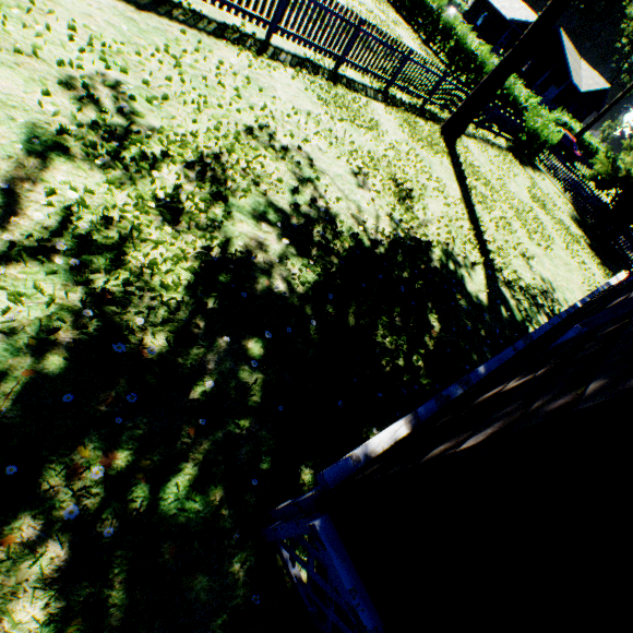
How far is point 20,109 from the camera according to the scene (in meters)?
3.95

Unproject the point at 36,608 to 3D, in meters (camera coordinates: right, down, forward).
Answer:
(-1.65, 1.72, 2.01)

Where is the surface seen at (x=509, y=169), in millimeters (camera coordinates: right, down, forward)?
(9284, -7030, 16983)

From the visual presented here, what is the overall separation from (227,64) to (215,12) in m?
2.31

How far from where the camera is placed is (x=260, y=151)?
5998 mm

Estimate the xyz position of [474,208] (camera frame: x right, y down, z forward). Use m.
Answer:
(4.80, -3.25, 10.69)

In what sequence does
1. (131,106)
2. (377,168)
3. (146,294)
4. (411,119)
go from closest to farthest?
1. (146,294)
2. (131,106)
3. (377,168)
4. (411,119)

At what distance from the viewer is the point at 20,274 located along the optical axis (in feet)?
9.86

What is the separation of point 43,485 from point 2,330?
3.97 feet

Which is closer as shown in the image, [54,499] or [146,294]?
[54,499]

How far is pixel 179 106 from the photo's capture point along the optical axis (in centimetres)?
555

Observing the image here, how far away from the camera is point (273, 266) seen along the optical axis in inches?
184

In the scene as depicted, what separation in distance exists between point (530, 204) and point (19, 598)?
18.6 meters

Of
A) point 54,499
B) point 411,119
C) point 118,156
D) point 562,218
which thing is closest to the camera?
point 54,499

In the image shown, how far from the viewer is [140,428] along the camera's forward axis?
279cm

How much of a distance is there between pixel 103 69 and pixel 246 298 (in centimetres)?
402

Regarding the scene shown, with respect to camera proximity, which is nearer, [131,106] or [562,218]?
[131,106]

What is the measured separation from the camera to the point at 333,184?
6.80m

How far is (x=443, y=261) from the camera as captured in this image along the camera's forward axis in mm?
7544

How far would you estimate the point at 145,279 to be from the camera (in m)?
3.52

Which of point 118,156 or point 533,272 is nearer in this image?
point 118,156

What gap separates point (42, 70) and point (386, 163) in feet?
22.5

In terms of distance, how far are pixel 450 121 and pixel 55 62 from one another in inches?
495
